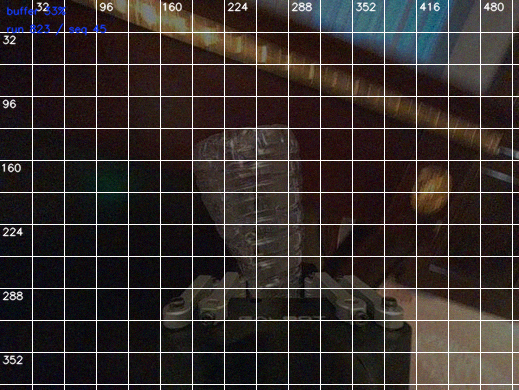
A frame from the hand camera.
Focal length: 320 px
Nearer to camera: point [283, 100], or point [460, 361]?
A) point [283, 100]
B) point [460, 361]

A

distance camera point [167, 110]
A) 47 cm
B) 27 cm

B

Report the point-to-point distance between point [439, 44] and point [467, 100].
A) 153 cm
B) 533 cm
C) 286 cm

C

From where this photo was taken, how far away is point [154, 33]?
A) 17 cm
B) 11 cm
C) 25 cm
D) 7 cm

C

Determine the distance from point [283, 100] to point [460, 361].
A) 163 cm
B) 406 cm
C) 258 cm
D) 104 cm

A

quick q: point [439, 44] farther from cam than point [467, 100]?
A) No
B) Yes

B

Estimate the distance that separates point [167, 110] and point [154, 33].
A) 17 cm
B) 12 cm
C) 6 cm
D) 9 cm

C

